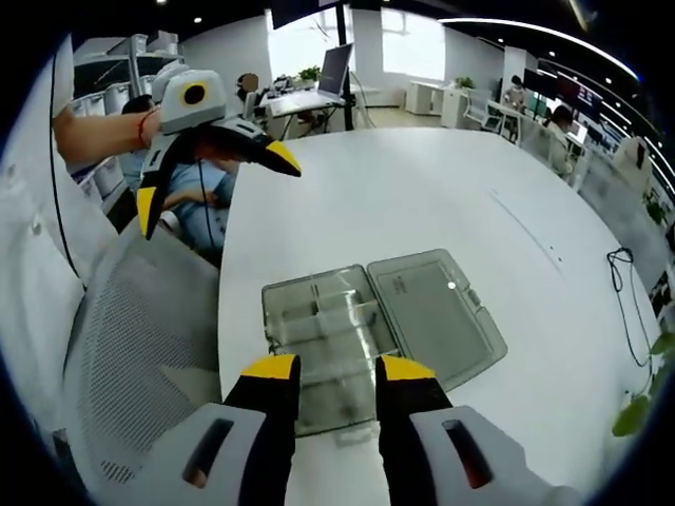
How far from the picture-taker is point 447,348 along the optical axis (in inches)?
7.67

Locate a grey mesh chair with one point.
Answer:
[137, 348]

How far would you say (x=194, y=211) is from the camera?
87.2 cm

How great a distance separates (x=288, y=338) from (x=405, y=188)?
1.196 ft

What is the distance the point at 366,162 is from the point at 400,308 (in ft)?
1.342

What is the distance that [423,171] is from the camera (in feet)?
1.586

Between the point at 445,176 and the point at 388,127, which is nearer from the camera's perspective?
the point at 445,176

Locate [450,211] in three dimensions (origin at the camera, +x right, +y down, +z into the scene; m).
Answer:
(0.212, -0.087, 0.377)

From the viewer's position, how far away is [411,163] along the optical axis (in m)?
0.510

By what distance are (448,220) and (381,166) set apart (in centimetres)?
23.2

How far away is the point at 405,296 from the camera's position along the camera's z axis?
237mm

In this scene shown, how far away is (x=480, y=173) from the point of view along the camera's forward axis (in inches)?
19.12

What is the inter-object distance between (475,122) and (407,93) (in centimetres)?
179.2

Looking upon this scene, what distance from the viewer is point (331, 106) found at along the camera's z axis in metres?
0.677

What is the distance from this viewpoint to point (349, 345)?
9.07 inches

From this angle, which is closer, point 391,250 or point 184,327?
point 184,327

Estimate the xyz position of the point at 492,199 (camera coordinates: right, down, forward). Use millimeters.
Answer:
(345, -129, 402)

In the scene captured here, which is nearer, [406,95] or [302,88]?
[302,88]
